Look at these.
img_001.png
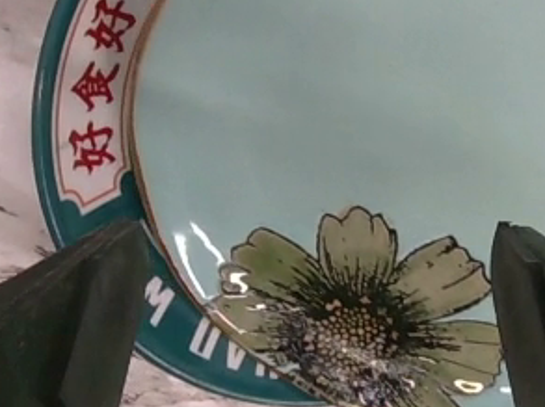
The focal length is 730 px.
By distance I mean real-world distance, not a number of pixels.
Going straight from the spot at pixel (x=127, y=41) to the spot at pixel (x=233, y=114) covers 3.5 centimeters.
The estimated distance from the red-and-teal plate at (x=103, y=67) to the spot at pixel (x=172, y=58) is 2.5 centimeters.
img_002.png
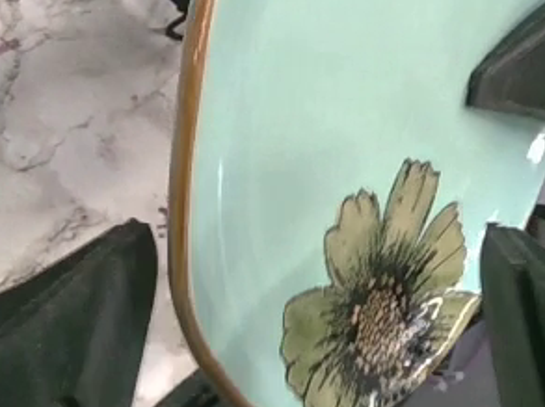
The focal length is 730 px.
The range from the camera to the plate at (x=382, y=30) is 18.3 centimeters.
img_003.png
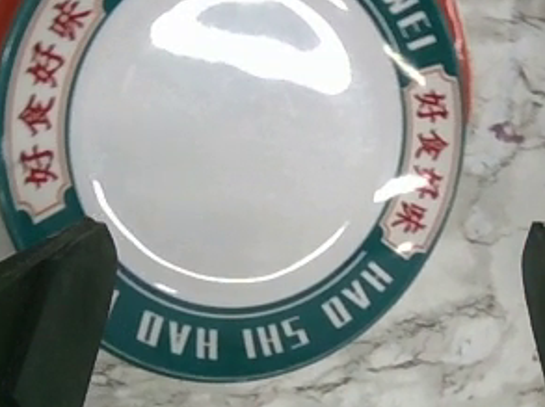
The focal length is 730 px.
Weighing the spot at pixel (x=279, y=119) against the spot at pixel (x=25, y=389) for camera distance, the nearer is the spot at pixel (x=25, y=389).
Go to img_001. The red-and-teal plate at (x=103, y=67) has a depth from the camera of 19.7 centimeters.
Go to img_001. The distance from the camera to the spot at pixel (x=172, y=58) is 18.3 centimeters.
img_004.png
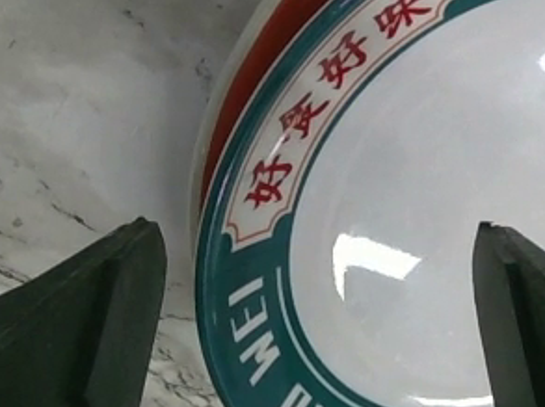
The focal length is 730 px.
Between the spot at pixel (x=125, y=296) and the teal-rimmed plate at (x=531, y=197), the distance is 13.8 centimeters.
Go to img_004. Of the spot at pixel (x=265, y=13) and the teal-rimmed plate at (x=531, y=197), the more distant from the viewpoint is the teal-rimmed plate at (x=531, y=197).
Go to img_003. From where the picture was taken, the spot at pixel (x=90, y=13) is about 26.4 centimeters away.
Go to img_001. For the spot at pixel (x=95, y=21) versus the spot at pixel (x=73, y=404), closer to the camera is the spot at pixel (x=73, y=404).
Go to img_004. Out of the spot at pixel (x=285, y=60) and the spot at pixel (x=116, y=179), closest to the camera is the spot at pixel (x=285, y=60).
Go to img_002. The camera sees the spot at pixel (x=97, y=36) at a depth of 41.2 centimeters.
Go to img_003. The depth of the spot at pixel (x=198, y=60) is 29.1 centimeters.
